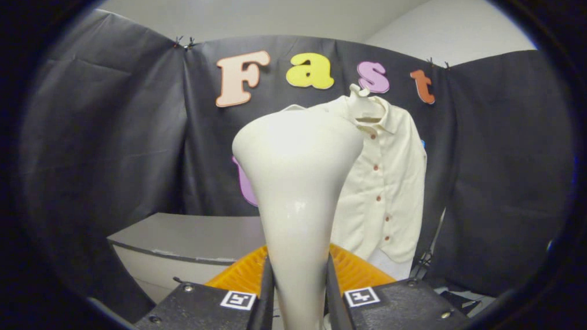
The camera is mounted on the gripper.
So how far away from us is the shirt seen at (x=386, y=181) in this picture?
a: 254 millimetres
b: 934 millimetres
c: 132 millimetres
d: 487 millimetres
d
So how far away from us is pixel (x=386, y=193) in this picture?
a: 484 millimetres
b: 46 millimetres
c: 221 millimetres
d: 101 millimetres
a
So how far away from us is pixel (x=206, y=205) in this picture?
a: 135 millimetres
b: 241 millimetres
c: 763 millimetres
d: 429 millimetres
c
